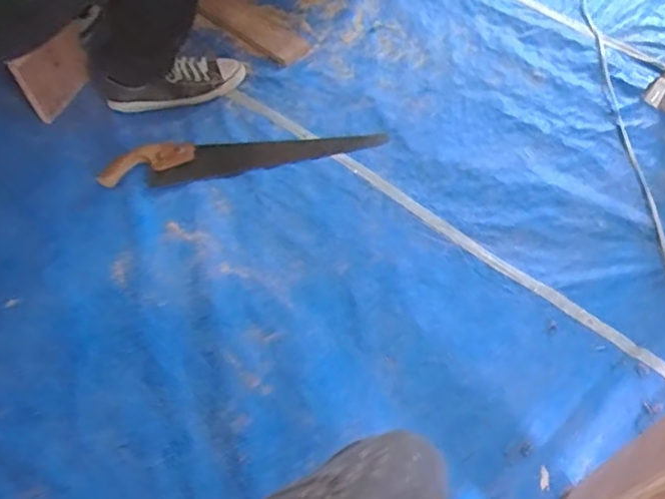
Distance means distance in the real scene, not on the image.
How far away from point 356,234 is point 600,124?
1.885 feet

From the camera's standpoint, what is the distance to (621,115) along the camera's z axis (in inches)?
49.08

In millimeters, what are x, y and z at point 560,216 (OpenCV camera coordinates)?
(430, -61, 1129)

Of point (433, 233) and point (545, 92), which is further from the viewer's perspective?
point (545, 92)

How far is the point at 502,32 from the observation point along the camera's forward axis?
54.92 inches

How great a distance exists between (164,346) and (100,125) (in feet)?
1.931

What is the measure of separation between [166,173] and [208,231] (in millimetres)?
167

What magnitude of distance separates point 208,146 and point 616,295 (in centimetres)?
84.8

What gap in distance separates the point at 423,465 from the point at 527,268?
487mm

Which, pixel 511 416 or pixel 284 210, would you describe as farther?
pixel 284 210

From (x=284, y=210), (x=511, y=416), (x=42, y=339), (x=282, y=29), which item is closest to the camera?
(x=511, y=416)

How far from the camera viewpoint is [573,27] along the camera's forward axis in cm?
141.6

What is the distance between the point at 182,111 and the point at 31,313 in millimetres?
514

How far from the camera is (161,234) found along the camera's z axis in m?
1.168

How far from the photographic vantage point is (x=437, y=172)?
1188mm

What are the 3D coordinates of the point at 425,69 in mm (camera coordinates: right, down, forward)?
(208, -402, 1359)

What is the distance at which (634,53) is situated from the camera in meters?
1.354

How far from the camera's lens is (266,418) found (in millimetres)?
966

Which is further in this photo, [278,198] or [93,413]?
[278,198]

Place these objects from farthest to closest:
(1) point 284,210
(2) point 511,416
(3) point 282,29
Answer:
(3) point 282,29, (1) point 284,210, (2) point 511,416

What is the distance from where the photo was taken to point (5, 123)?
4.603 feet

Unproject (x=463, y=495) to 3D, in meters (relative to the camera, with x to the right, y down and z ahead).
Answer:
(0.190, 0.356, 0.876)

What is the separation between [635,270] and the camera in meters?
1.068
